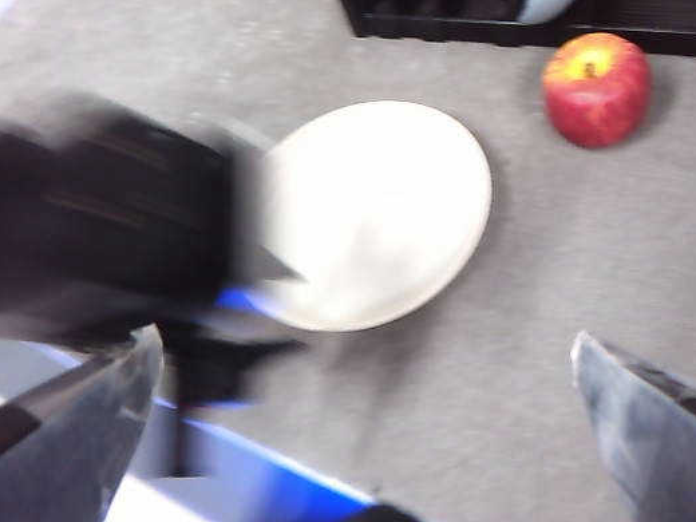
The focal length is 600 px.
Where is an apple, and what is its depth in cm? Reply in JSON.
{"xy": [597, 74], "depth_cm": 39.5}
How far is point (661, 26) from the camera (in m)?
0.47
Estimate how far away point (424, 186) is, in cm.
46.7
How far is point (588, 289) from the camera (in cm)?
39.0
